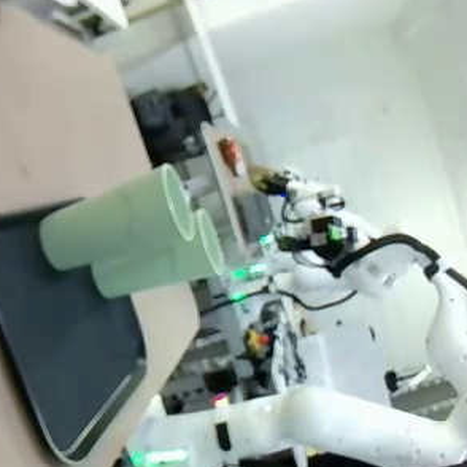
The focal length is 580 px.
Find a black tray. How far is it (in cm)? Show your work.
Pixel: (75, 350)
Endpoints: (23, 212), (106, 428)
Size in pixels = √((106 - 23)² + (428 - 212)²) = 231 px
Actual size ≈ 26.1 cm
Depth = focal length · actual size / size in pixels = 580 · 26.1 / 231 = 65.5 cm
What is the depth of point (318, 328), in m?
2.906
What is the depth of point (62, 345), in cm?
62.9
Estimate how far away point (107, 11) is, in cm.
123.4
